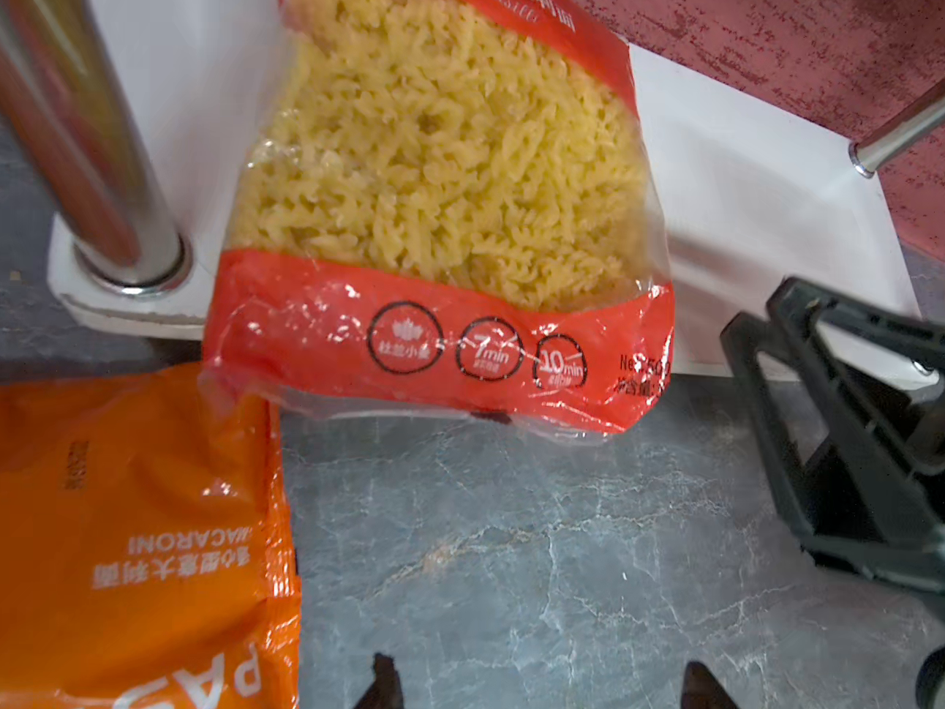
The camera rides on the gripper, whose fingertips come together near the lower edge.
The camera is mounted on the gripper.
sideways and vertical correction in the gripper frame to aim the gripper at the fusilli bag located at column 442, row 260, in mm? Shift 29 millimetres to the left and 58 millimetres up.
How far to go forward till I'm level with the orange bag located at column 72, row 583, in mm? Estimated 45 millimetres.
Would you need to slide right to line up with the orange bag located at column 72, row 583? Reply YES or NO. NO
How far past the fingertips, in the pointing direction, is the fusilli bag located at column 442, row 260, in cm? Approx. 10 centimetres.
